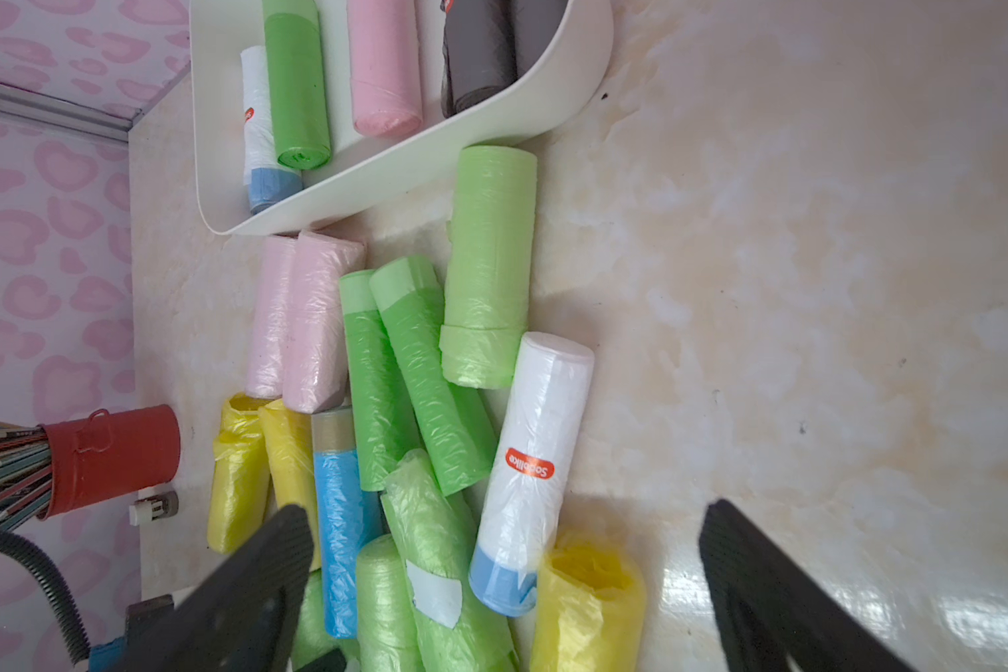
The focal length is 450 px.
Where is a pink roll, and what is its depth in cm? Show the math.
Pixel: (385, 86)
Opposite edges: (349, 35), (416, 30)
Size in pixels = √((416 − 349)² + (35 − 30)²) = 67 px
Real size ≈ 4.8 cm
Distance from the camera = focal length × real size ÷ size in pixels = 450 × 4.8 ÷ 67 = 32.2 cm
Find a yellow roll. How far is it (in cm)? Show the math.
Pixel: (589, 620)
Opposite edges: (537, 603), (643, 612)
Size in pixels = √((643 − 537)² + (612 − 603)²) = 106 px
Real size ≈ 5.4 cm
Distance from the camera = focal length × real size ÷ size in pixels = 450 × 5.4 ÷ 106 = 22.9 cm
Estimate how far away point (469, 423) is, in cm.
28.2
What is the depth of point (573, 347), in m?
0.26
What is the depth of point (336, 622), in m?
0.32
